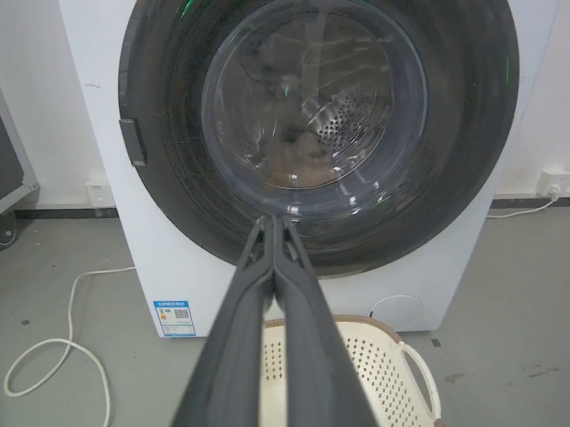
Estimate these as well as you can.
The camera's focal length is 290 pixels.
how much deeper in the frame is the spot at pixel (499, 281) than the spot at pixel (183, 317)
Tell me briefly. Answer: Roughly 8.4 inches.
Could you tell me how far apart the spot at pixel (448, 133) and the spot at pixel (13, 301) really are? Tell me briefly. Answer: That's roughly 42.7 inches.
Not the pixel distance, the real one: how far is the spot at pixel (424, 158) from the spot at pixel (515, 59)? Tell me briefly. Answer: roughly 5.8 inches
